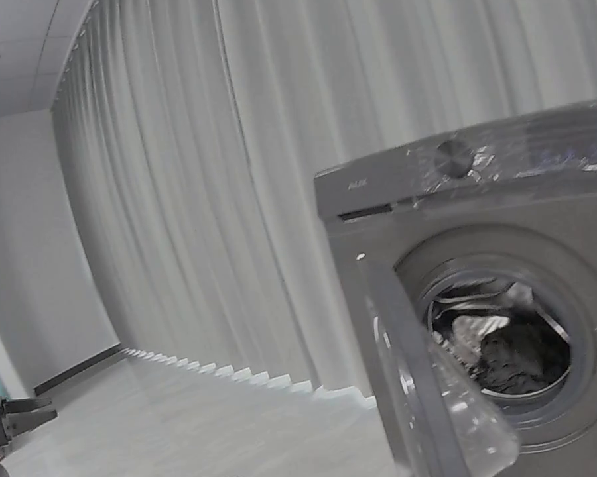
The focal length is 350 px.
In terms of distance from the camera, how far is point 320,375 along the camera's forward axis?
143.8 centimetres

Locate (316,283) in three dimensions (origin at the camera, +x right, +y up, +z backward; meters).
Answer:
(0.066, -0.178, -1.375)

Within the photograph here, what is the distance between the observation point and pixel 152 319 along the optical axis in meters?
2.656

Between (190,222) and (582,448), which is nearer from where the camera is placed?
(582,448)

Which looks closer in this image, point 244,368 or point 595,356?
point 595,356

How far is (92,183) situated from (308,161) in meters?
2.423

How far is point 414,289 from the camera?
591 millimetres

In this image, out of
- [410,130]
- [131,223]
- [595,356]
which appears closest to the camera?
[595,356]

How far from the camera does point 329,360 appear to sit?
4.607ft

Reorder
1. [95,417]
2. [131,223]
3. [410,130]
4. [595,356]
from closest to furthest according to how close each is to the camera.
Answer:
[595,356]
[410,130]
[95,417]
[131,223]

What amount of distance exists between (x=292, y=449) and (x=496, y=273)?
1.023 metres

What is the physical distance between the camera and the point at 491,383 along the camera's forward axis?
0.603 meters

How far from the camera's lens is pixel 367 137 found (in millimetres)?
1113

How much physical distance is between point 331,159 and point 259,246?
565mm

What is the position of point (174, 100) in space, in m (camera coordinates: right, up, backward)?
(-0.639, 0.699, -1.750)

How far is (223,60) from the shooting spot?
1.448 metres

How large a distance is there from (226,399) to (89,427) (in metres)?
1.020

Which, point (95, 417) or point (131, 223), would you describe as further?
point (131, 223)

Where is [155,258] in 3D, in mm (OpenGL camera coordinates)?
(-954, -109, -2319)

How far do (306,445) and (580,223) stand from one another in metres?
1.143

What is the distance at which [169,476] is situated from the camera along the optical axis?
3.865ft

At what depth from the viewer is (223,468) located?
44.31 inches

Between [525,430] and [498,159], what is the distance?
19.20 inches
